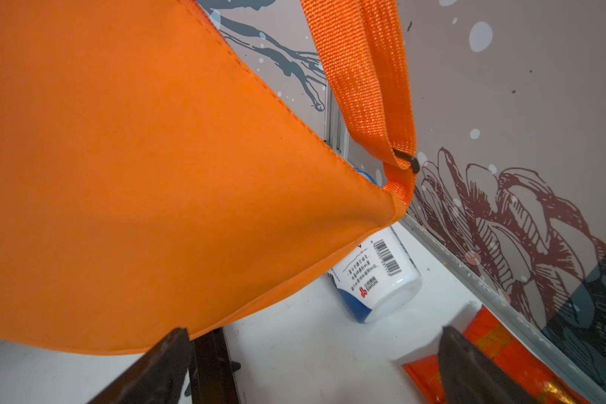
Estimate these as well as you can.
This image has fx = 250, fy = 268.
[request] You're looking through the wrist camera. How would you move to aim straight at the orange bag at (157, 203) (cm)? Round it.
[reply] left: 7 cm and up: 4 cm
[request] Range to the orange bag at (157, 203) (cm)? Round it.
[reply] about 11 cm
